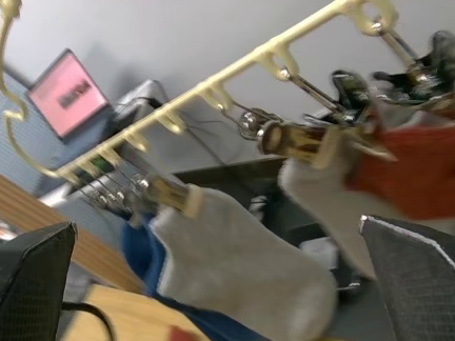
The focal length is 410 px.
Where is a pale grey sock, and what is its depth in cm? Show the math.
Location: (228, 266)
Edge pixels: (224, 312), (260, 223)
Span in pixels = √((260 - 224)² + (312 - 223)²) = 96 px
True span ≈ 7.8 cm
Distance from the camera = focal length × true span / span in pixels = 410 × 7.8 / 96 = 33.3 cm
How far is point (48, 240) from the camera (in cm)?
8.7
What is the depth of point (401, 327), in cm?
8.5
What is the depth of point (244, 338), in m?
0.342
